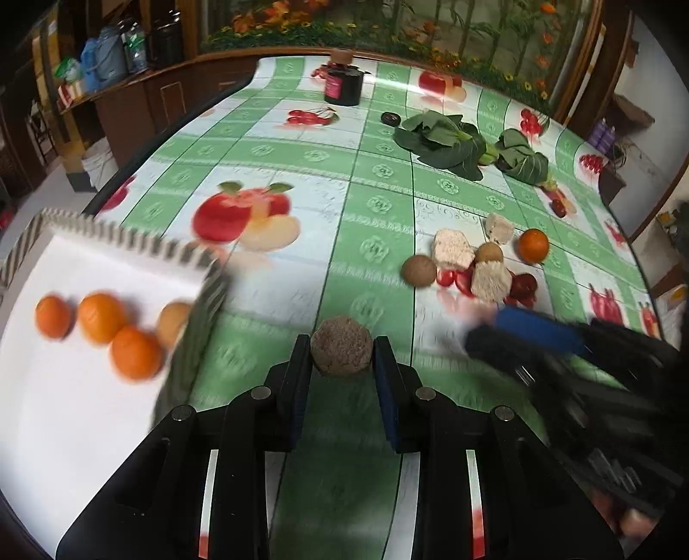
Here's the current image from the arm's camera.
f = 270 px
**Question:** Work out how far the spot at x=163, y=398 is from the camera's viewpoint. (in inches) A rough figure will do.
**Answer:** 3 in

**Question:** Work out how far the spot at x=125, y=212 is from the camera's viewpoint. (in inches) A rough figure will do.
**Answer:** 7 in

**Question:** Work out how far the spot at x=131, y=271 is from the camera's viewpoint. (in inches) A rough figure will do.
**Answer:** 6 in

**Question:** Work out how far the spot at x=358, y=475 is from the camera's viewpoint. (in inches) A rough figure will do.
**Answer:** 4 in

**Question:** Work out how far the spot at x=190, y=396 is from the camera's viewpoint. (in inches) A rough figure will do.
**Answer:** 5 in

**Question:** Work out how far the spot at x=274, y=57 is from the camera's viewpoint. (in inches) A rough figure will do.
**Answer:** 15 in

